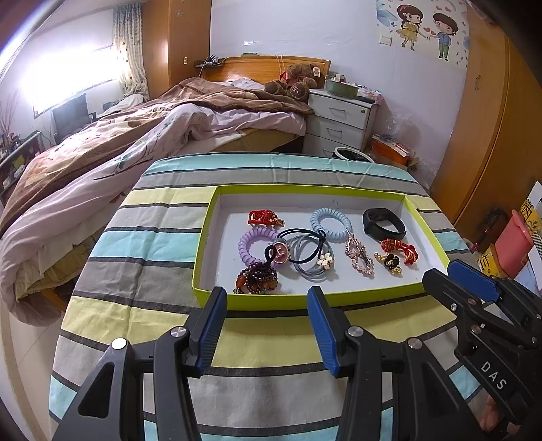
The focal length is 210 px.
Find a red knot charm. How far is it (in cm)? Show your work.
Pixel: (264, 217)
Edge pixels: (248, 216), (280, 219)
Apparent span = √((280 − 248)² + (219 − 216)²) = 32 px
True span ≈ 3.8 cm
Distance from the camera = focal length × true span ÷ apparent span = 210 × 3.8 ÷ 32 = 24.9 cm
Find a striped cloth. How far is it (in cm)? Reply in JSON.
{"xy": [152, 244], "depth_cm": 21.6}
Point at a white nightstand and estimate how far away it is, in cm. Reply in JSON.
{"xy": [340, 122], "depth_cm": 106.5}
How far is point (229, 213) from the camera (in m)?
0.262
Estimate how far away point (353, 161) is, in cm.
39.3
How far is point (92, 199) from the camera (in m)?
0.405
